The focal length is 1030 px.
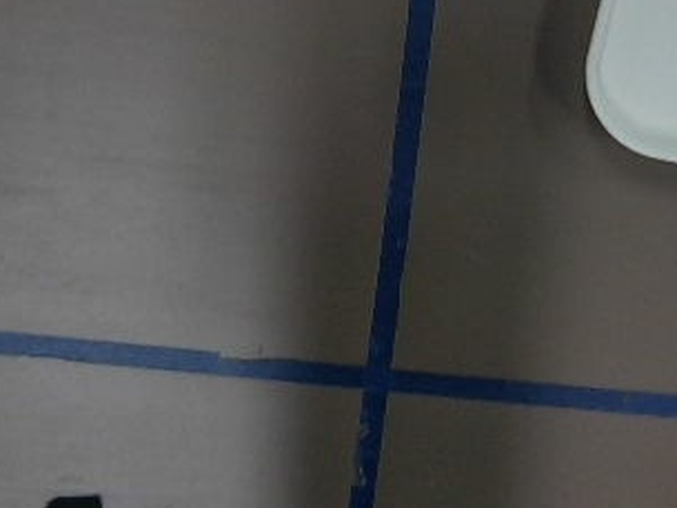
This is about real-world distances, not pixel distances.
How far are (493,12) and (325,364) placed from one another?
0.154 m

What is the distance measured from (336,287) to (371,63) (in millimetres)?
89

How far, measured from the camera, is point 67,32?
38.1 centimetres

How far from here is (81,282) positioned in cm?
40.4

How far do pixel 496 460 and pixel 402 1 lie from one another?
0.620ft

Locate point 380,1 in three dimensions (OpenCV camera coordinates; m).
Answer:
(0.016, -0.096, 0.382)

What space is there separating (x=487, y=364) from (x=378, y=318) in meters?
0.048

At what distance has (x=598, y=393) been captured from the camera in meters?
0.424

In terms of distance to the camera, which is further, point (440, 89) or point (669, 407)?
point (669, 407)

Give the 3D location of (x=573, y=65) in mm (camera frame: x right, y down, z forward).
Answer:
(90, -72, 391)

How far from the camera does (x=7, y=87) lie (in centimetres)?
38.5

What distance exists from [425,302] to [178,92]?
5.01 inches

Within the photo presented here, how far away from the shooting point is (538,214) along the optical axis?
1.329 feet

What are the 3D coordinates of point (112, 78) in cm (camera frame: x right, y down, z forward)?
(-8.6, -6.6, 38.6)

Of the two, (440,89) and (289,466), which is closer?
(440,89)

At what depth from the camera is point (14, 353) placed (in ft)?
1.346

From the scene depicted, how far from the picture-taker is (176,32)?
1.254 ft

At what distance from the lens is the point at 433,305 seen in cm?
41.2

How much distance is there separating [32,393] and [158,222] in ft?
0.282

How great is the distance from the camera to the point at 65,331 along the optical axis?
16.10 inches

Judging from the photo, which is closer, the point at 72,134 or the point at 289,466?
the point at 72,134
